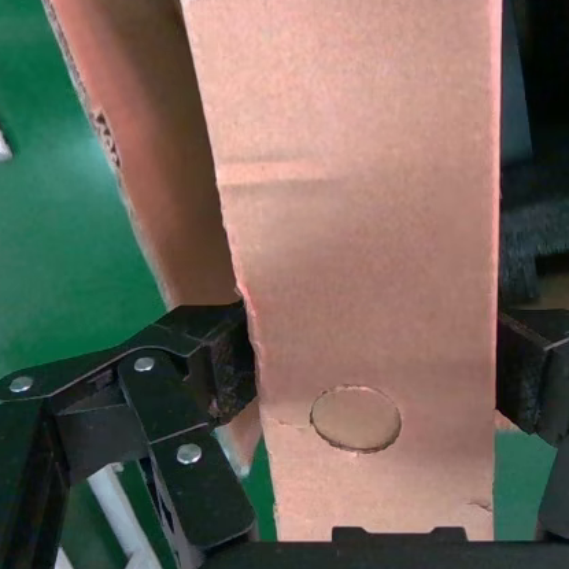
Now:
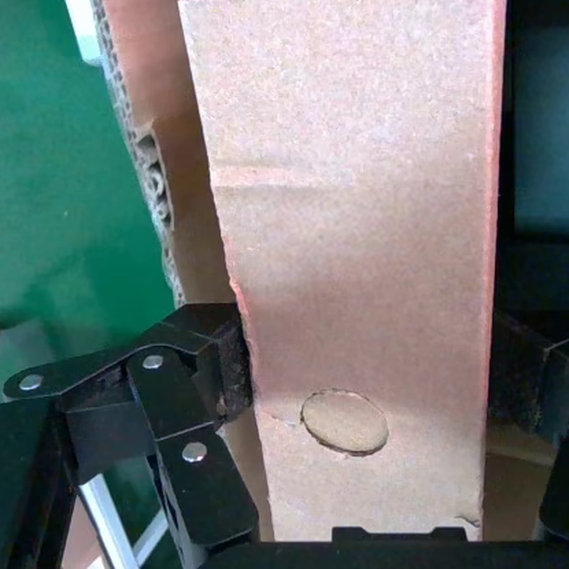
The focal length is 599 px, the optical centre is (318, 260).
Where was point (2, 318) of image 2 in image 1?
out of view
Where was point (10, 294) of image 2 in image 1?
out of view
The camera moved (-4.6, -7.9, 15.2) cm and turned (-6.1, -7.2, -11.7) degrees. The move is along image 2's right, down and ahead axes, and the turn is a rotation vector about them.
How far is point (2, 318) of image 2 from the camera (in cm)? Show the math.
In image 1: out of view, so can't triangulate
Estimated depth ≈ 142.5 cm
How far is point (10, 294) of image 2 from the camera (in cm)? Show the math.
In image 1: out of view, so can't triangulate
Estimated depth ≈ 135.5 cm
